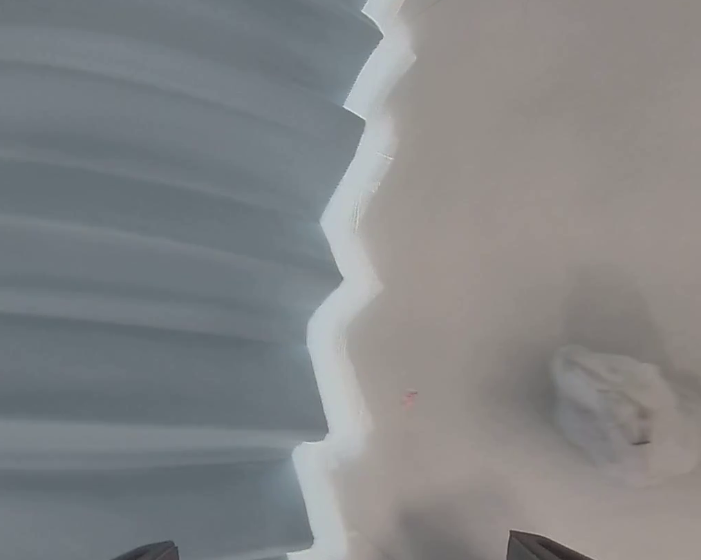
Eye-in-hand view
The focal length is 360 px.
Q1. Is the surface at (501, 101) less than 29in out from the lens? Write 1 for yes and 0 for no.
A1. 1

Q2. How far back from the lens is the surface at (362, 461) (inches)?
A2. Roughly 17.7in

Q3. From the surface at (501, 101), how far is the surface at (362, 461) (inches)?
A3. Roughly 19.1in

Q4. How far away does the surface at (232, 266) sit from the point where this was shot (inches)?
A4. Roughly 17.8in

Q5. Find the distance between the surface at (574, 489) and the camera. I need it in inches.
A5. Roughly 8.9in

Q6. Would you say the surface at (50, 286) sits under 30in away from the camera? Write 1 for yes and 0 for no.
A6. 1

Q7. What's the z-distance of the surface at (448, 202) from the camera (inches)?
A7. Roughly 16.7in

